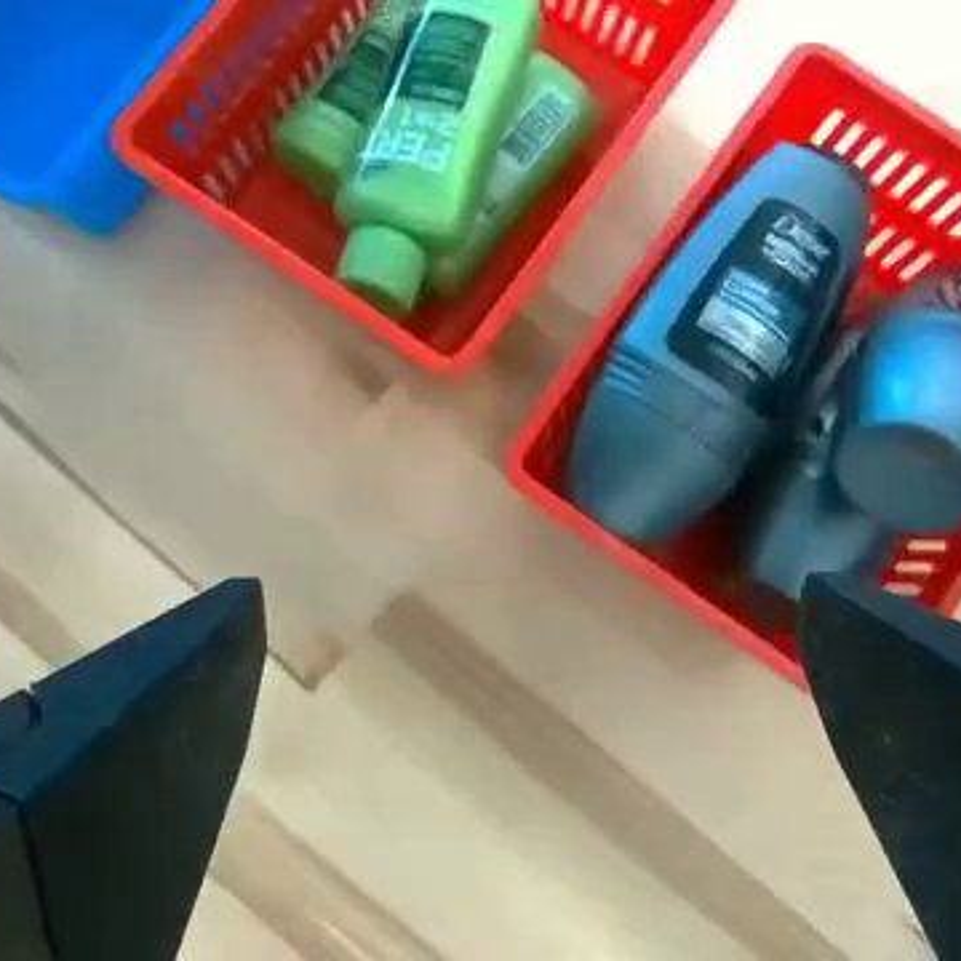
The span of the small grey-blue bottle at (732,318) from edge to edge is 45 mm.
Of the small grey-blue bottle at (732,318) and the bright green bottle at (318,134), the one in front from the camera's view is the small grey-blue bottle.
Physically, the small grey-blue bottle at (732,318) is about 109 mm in length.
